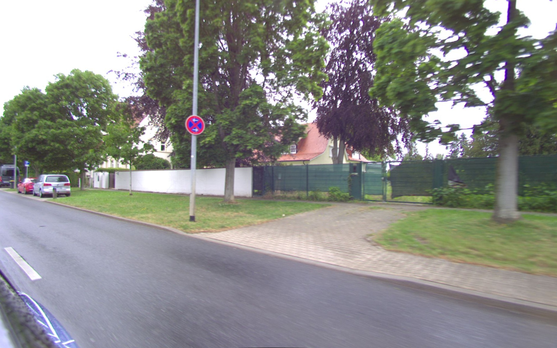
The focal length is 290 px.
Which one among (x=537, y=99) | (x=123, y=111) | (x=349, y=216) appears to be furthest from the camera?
(x=123, y=111)

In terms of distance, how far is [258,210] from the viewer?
39.7 ft

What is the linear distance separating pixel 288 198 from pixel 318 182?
2082 mm

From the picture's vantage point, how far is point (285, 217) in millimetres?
9761

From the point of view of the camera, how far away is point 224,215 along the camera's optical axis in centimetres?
1039

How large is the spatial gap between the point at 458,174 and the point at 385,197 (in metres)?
2.97

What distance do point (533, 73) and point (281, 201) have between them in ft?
38.5

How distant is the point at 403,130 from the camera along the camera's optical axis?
27081 millimetres

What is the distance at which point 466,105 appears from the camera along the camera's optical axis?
22.2 ft

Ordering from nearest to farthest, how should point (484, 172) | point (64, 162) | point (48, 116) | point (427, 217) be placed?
point (427, 217) → point (484, 172) → point (48, 116) → point (64, 162)

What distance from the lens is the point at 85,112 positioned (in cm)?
3039

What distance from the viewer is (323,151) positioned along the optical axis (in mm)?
34413

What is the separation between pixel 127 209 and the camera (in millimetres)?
12847

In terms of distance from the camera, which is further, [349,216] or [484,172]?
[484,172]

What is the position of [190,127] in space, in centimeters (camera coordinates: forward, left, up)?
(1070, 310, 163)

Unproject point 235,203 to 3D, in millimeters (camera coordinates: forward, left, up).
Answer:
(13300, 1799, -1364)

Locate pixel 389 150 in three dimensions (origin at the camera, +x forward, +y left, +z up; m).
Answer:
(31.29, -12.47, 2.39)

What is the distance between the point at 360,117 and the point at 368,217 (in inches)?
769

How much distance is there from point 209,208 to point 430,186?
9246mm

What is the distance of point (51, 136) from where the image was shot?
23.4 m

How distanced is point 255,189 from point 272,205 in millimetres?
4929

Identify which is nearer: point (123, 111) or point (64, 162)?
point (123, 111)

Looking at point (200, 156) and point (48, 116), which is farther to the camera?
point (48, 116)
